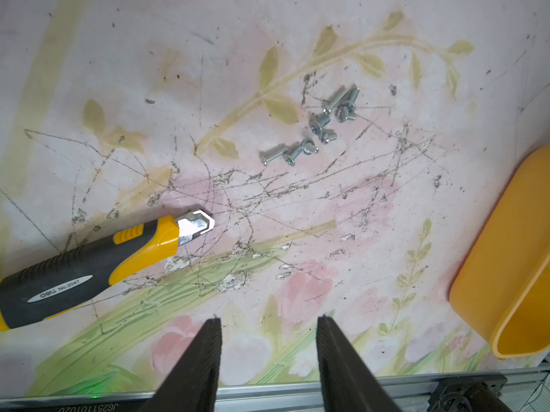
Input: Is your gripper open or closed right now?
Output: It's open.
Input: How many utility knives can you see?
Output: One.
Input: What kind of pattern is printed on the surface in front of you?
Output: It has a faded floral pattern with pink flowers and green leaves and stems.
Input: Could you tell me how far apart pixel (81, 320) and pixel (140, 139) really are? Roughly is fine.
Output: 14 cm
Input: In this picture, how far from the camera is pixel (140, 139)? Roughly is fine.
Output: 15 cm
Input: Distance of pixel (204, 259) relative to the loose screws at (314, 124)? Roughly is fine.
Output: 14 cm
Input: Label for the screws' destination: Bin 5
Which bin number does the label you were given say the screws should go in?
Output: The label says the screws should go in bin 5.
